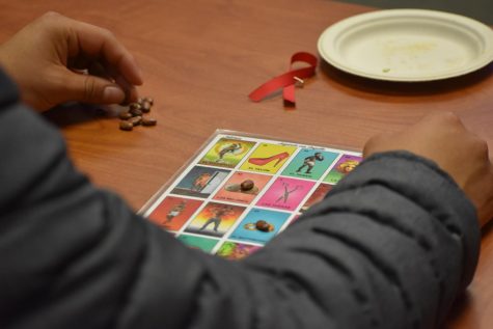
The photo places the red awareness ribbon at a depth of 1.4 m.
